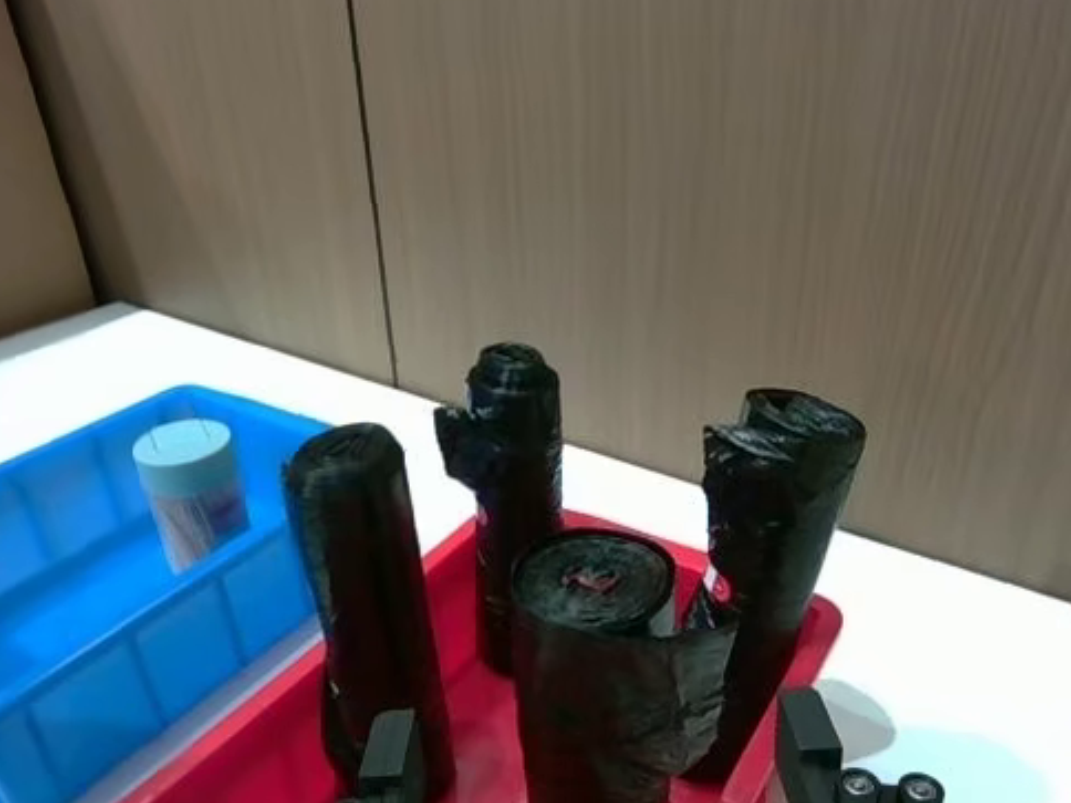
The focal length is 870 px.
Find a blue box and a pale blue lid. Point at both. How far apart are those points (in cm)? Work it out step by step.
Blue box: at (43, 640), depth ~ 44.8 cm
Pale blue lid: at (186, 461), depth ~ 44.4 cm
Gap in the image plane ~ 12.1 cm
Depth gap = 44.8 - 44.4 = 0.4 cm
Straight-line distance = sqrt(gap in the image plane**2 + depth gap**2) = sqrt(12.1**2 + 0.4**2) = 12.1 cm
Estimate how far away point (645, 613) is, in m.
0.225
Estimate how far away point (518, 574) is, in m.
0.241
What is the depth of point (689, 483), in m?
0.593
